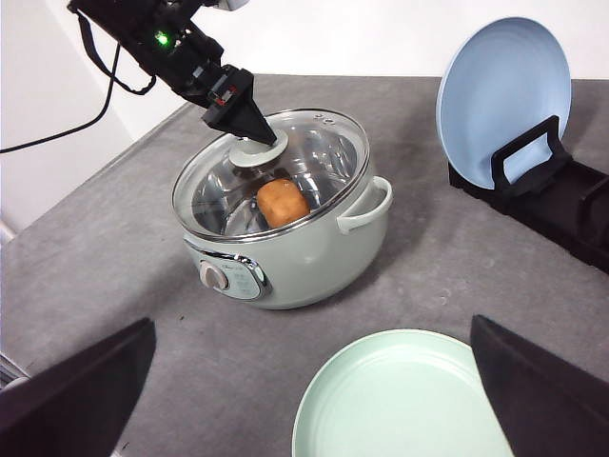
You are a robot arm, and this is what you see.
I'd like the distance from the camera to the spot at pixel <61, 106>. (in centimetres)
140.7 centimetres.
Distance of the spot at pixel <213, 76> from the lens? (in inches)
16.6 inches.
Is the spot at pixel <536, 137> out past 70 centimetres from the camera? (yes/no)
No.
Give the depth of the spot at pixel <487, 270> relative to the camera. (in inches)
19.1 inches.
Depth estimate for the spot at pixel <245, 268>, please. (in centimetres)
44.2 centimetres.
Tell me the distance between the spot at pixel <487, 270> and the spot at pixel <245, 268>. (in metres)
0.269 metres.
